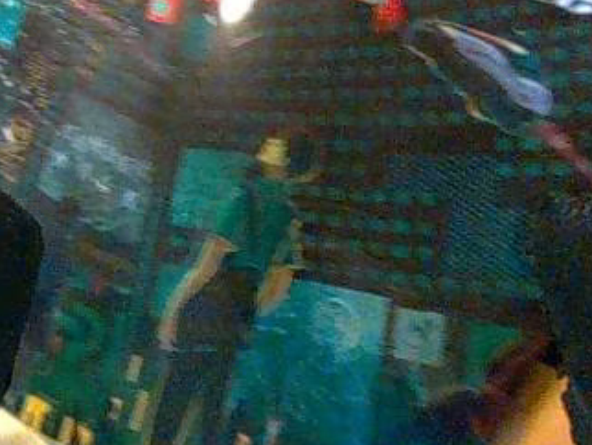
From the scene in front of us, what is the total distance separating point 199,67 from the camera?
0.407ft

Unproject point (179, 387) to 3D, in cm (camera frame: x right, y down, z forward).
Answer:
(-2.1, 2.9, 13.1)

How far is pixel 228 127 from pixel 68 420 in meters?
0.071

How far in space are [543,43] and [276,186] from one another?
0.150ft

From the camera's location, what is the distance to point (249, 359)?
0.126m

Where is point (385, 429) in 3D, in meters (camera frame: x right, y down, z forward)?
(0.013, 0.031, 0.117)

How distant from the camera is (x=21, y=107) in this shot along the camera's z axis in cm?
14.9

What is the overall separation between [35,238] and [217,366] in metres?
0.045

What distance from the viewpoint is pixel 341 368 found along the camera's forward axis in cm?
12.0

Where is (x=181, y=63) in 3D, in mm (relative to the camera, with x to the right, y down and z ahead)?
(-20, -28, 125)

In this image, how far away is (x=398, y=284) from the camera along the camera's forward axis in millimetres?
116

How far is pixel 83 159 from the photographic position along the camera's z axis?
141 mm

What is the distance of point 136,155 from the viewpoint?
132mm

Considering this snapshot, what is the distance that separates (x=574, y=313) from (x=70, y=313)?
0.096m

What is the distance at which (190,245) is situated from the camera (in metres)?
0.129

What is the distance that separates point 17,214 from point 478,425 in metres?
0.073

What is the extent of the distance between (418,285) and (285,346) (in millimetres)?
24

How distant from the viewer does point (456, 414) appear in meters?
0.114

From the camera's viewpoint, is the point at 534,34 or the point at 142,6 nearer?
the point at 534,34
